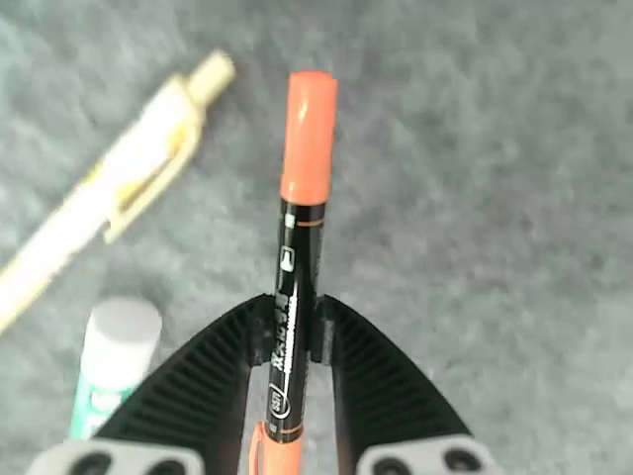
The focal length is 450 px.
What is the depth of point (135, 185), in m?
0.121
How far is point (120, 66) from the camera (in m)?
0.104
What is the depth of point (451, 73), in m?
0.105
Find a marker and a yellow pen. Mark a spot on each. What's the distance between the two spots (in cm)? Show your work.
Marker: pixel (311, 118), depth ≈ 10.0 cm
Yellow pen: pixel (150, 153), depth ≈ 11.5 cm
Offset in the image plane ≈ 4.1 cm
Depth offset = 11.5 - 10.0 = 1.5 cm
Straight-line distance = √(offset in the image plane² + depth offset²) = √(4.1² + 1.5²) = 4.4 cm
